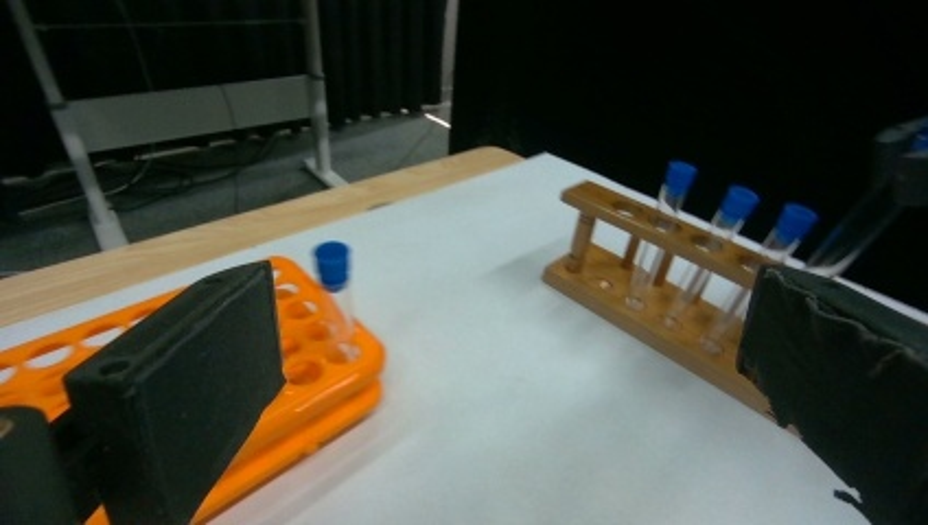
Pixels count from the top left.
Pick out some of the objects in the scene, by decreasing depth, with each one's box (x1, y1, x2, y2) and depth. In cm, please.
- white metal stand: [9, 0, 348, 249]; 142.9 cm
- wooden test tube rack: [543, 182, 770, 418]; 38.9 cm
- test tube with blue cap: [626, 160, 696, 311]; 30.4 cm
- test tube with blue cap: [663, 184, 759, 328]; 27.7 cm
- test tube with blue cap: [700, 203, 819, 354]; 26.5 cm
- orange test tube rack: [0, 256, 385, 523]; 23.6 cm
- test tube with blue cap: [313, 241, 359, 361]; 21.0 cm

